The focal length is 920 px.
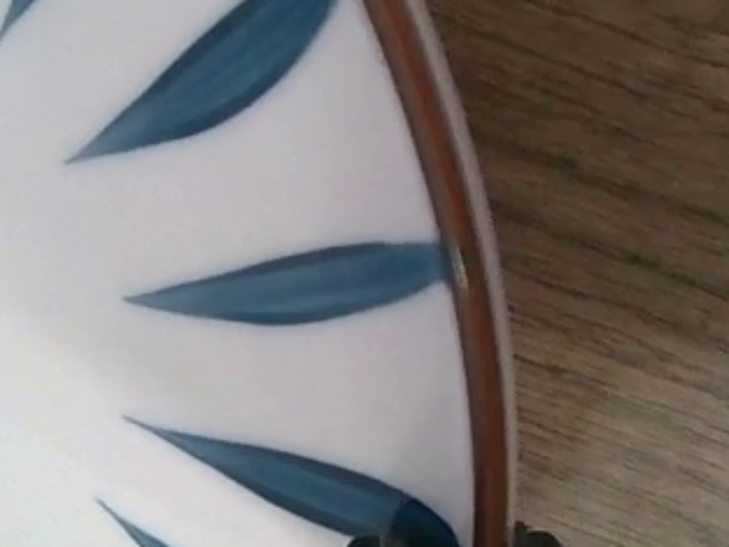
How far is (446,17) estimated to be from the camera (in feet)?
0.365

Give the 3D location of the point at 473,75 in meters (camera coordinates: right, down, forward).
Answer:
(0.014, -0.025, 0.112)

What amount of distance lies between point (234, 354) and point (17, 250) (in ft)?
0.119

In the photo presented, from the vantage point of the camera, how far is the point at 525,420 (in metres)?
0.125

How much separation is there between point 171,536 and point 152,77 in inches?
2.47

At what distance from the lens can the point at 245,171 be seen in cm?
11.0

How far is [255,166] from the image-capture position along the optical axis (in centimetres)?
10.9

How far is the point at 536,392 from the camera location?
123 mm

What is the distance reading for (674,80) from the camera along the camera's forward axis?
103 millimetres

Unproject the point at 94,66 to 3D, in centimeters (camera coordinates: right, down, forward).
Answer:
(-3.3, -2.6, 11.6)

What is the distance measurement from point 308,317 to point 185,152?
0.084 feet

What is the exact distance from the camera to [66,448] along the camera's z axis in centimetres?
13.7

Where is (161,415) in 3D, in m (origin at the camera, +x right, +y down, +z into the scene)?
(-0.027, 0.019, 0.127)

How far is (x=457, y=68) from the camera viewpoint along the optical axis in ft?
0.369

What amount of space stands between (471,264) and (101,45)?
0.184 feet

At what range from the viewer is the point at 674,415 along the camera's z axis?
0.116m
